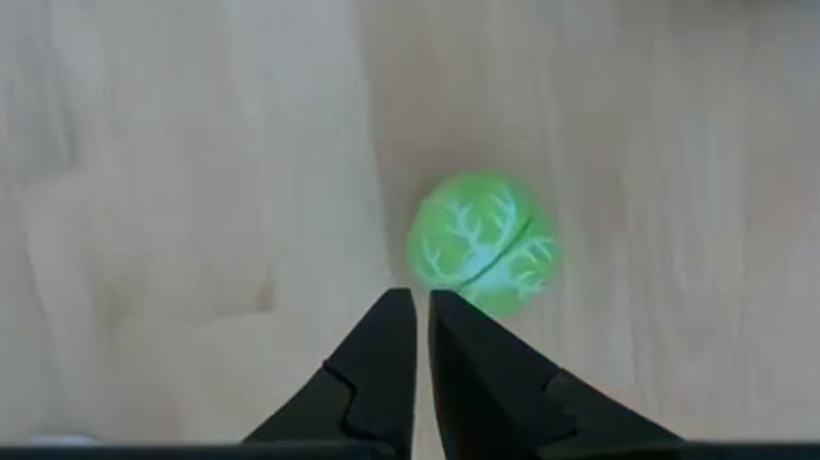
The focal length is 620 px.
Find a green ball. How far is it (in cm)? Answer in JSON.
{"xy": [482, 240], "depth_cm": 19.9}
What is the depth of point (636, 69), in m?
0.227
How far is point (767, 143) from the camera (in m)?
0.233
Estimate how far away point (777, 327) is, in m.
0.249
